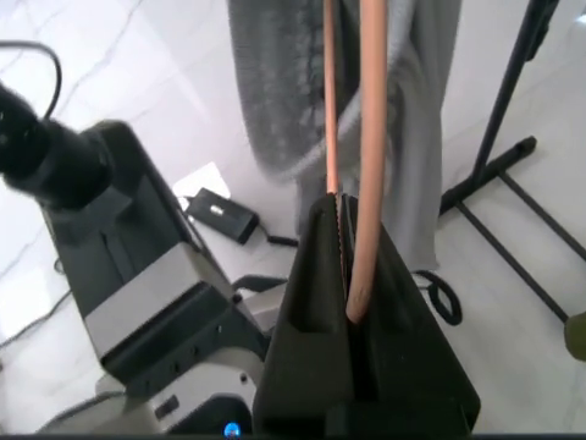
Judging by eye, the point at [17, 397] is 110.6 centimetres from the camera.
The estimated depth of the point at [166, 314] from the camera is 39.9 centimetres.
The point at [38, 66] sits 159.7 centimetres from the camera.
Of the point at [267, 190] and the point at [573, 395], the one nearer the lens is the point at [573, 395].
The point at [87, 370] appears at a camera distance of 108.3 centimetres.
The point at [17, 397] and the point at [38, 66] sit about 124.3 centimetres from each other.
In this image, the depth of the point at [98, 269] is roughly 44.0 centimetres.
